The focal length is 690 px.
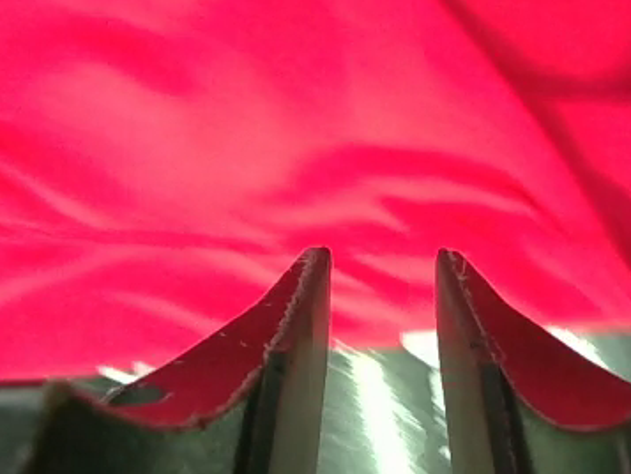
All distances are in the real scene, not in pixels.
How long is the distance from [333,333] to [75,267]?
0.096 meters

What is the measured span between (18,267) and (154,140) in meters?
0.082

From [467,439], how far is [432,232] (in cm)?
12.4

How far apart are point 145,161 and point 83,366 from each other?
0.322 ft

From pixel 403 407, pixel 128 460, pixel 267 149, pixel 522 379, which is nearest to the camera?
pixel 128 460

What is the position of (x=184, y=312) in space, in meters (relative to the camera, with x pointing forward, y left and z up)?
(0.262, 0.047, -0.027)

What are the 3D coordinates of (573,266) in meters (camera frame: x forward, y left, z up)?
(0.210, -0.081, -0.009)

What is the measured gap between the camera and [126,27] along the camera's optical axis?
205 millimetres

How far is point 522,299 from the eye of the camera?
21.9 cm

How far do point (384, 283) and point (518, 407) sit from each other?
162 mm

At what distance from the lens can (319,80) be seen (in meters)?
0.199

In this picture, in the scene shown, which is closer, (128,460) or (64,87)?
(128,460)

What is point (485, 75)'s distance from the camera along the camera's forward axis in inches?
7.27

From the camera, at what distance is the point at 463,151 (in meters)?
0.198

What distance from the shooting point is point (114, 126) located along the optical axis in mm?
227

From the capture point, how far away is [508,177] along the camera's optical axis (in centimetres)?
19.9

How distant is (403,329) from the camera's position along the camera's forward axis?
0.803 feet

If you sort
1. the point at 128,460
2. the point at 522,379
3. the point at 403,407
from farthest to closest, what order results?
the point at 403,407 → the point at 522,379 → the point at 128,460

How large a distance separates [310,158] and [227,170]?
0.028m

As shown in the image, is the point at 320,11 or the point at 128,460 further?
the point at 320,11

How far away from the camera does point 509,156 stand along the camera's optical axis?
0.195m

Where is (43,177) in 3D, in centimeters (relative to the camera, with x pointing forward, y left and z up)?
(23.9, 9.0, 2.0)

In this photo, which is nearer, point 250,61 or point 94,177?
point 250,61
